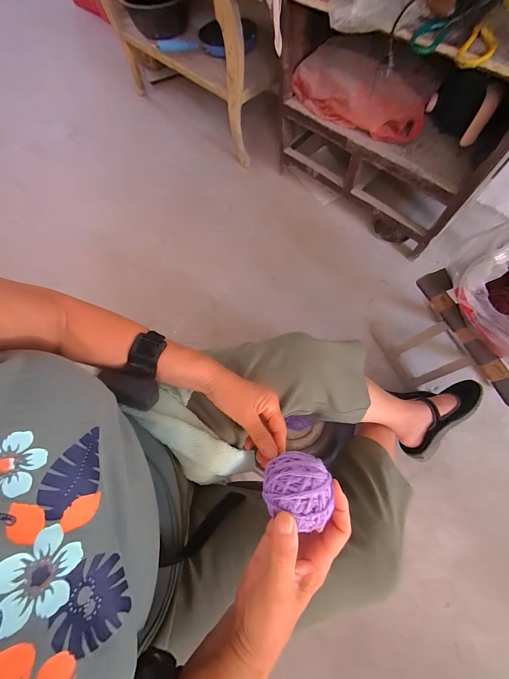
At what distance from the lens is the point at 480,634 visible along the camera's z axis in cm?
59.8

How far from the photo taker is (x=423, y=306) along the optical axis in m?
0.85

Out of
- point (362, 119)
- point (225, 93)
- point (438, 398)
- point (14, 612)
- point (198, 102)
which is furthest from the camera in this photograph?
point (198, 102)

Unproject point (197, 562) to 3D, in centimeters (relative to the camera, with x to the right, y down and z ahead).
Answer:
(-6.8, 26.8, 30.3)

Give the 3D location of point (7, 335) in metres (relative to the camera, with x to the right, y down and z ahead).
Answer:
(-0.214, -0.004, 0.219)

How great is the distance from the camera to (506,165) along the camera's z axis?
34.12 inches

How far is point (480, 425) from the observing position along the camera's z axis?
0.72 metres

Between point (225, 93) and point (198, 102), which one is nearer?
point (225, 93)

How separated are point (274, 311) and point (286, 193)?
47.2cm

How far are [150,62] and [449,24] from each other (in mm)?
1483

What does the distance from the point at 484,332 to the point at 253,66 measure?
1.21 m

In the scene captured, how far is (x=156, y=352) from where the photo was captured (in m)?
0.31

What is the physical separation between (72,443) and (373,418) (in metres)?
0.53

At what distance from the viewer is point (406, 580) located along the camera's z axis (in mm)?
622

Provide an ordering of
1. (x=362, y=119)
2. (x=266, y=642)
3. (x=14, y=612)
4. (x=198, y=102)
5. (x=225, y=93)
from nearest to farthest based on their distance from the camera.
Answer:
1. (x=14, y=612)
2. (x=266, y=642)
3. (x=362, y=119)
4. (x=225, y=93)
5. (x=198, y=102)

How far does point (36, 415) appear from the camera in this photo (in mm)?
176

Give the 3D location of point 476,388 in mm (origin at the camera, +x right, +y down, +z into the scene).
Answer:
(534, 117, 605)

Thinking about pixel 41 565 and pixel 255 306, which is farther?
pixel 255 306

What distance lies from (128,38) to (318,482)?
187.0cm

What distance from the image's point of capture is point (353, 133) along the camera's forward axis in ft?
2.42

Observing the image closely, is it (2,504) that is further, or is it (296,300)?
(296,300)

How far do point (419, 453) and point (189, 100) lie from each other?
1.76 m

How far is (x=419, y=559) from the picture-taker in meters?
0.64
